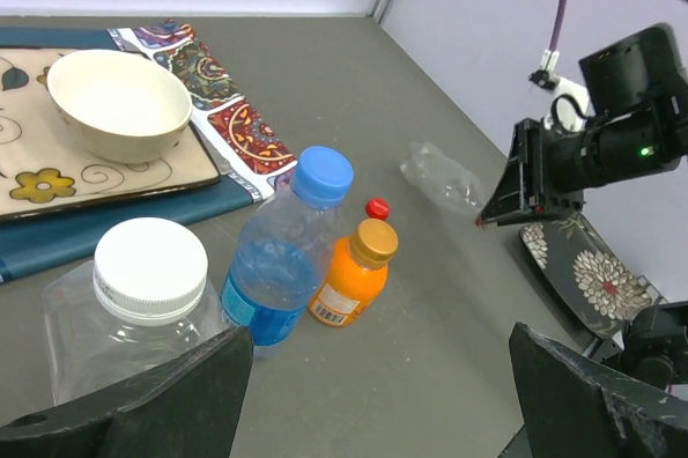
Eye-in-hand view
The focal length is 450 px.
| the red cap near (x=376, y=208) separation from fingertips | 0.436 m. |
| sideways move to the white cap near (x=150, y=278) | Left: 0.084 m. |
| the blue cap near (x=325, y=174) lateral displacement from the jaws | Left: 0.030 m. |
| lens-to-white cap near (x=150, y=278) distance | 0.165 m. |
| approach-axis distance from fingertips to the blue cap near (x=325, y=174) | 0.122 m. |
